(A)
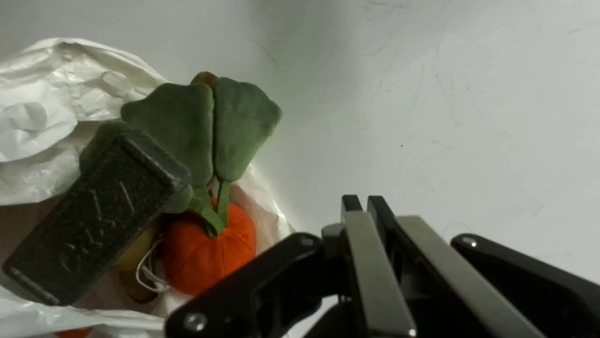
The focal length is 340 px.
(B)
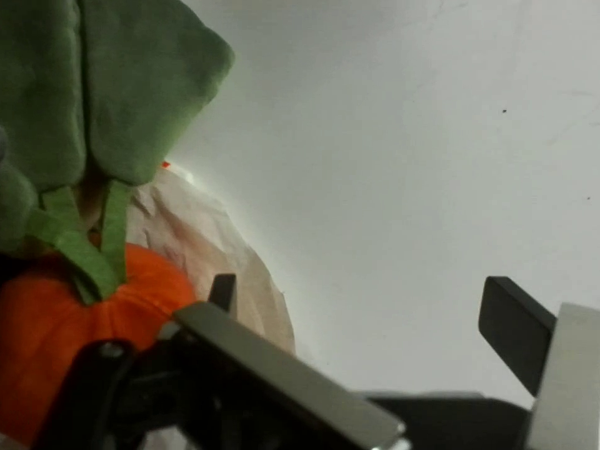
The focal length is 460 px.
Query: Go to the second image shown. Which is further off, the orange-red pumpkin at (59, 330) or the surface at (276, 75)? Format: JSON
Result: {"estimate": "surface at (276, 75)"}
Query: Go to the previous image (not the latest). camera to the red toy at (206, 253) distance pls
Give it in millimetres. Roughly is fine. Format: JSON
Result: {"estimate_mm": 265}
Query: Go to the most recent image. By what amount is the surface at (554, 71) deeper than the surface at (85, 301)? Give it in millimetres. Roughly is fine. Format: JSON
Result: {"estimate_mm": 47}
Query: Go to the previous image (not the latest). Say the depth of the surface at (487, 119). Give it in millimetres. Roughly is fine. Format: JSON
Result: {"estimate_mm": 296}
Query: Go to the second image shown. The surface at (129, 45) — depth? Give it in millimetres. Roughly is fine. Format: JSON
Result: {"estimate_mm": 159}
